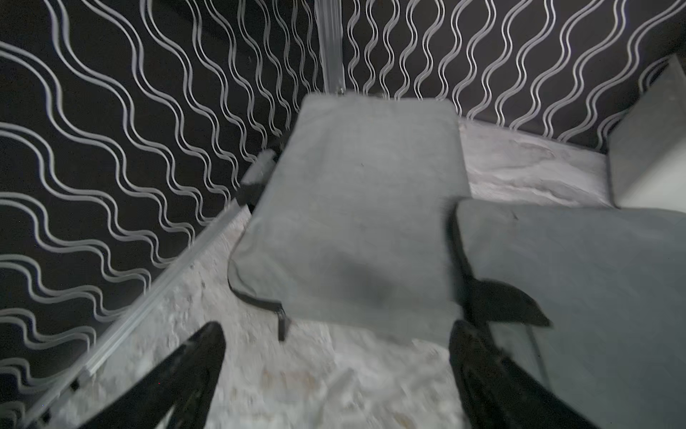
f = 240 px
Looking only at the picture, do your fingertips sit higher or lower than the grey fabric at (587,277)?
lower
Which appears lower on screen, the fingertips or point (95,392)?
point (95,392)
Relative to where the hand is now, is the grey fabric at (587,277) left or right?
right
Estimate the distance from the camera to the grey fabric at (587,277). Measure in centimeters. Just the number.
21.8
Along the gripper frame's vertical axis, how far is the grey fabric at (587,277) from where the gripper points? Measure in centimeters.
6.5 down
